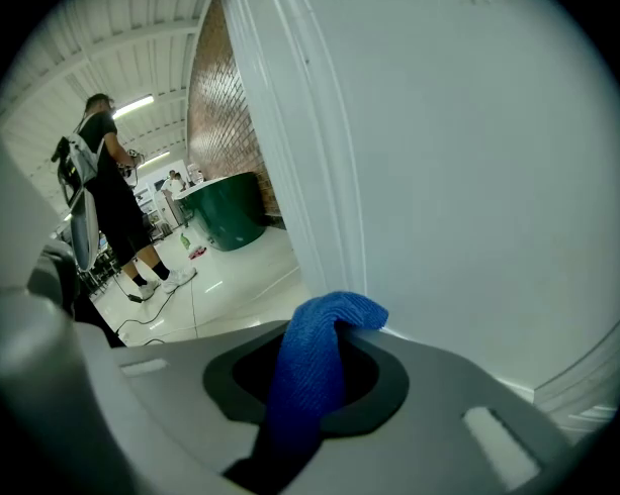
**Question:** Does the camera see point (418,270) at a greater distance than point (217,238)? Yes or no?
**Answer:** No

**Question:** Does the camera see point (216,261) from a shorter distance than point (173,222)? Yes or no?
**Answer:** Yes

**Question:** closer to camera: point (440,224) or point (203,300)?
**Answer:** Point (440,224)

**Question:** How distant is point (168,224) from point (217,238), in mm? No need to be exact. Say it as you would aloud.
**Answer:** Four thousand eight hundred sixty-nine millimetres

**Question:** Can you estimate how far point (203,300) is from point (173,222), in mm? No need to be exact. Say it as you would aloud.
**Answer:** Five thousand three hundred ninety-four millimetres

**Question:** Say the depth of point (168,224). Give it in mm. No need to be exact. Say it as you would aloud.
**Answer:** Three thousand nine hundred thirty-four millimetres

